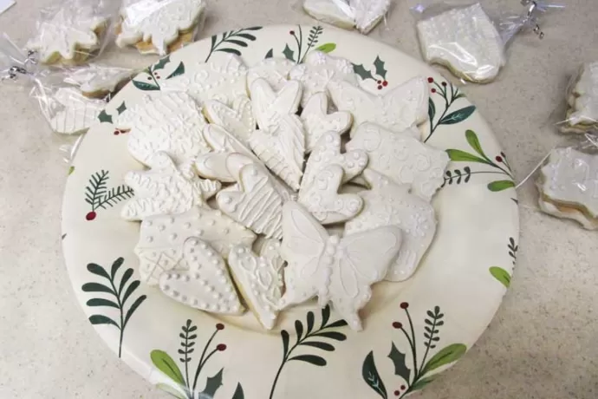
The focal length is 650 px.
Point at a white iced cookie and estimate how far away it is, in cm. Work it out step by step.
Pixel: (334, 263)
Opposite edges: (280, 250), (384, 275)
Apparent span = sqrt((384 - 280)^2 + (275 - 250)^2) = 107 px
Actual span: about 8.0 cm
Distance = focal length * actual span / apparent span = 650 * 8.0 / 107 = 48.6 cm
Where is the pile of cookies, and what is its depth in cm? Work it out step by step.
Pixel: (280, 186)
Opposite edges: (132, 186), (441, 184)
Apparent span = sqrt((441 - 132)^2 + (186 - 184)^2) = 309 px
Actual span: about 25.3 cm
Distance = focal length * actual span / apparent span = 650 * 25.3 / 309 = 53.2 cm
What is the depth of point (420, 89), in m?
0.57
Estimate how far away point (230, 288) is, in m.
0.50
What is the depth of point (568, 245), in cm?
60.1
